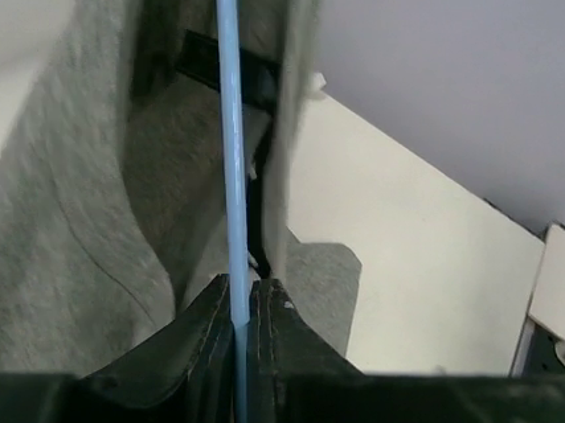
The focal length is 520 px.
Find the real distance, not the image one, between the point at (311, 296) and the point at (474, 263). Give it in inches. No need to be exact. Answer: 9
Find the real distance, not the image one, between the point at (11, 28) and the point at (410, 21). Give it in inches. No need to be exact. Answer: 18
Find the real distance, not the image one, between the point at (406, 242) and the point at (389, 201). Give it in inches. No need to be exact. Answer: 2
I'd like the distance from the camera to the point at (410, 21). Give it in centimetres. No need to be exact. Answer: 65
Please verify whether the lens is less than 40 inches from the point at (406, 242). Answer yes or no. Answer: Yes.
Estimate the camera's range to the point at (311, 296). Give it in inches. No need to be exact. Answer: 18
